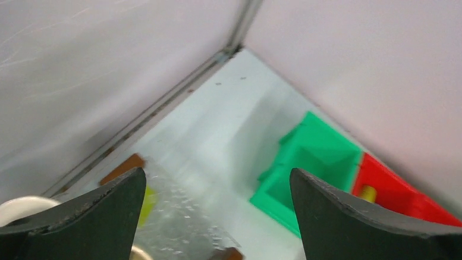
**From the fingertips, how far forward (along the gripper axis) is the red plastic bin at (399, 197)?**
Around 13 cm to go.

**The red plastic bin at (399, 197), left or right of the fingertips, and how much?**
Something like 32 cm to the right.

